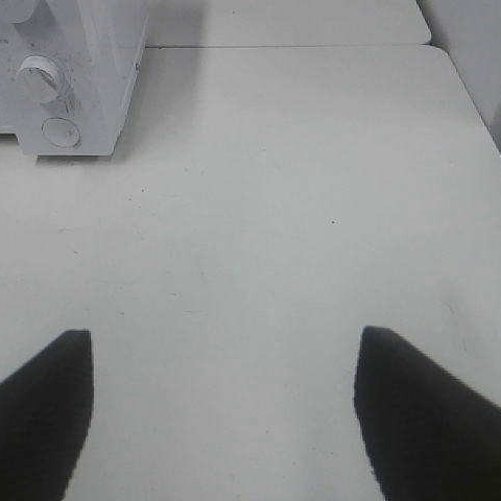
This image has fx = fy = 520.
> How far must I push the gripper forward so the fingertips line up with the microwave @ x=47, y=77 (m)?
0.369 m ahead.
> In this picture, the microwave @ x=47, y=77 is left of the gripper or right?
It's left for the microwave @ x=47, y=77.
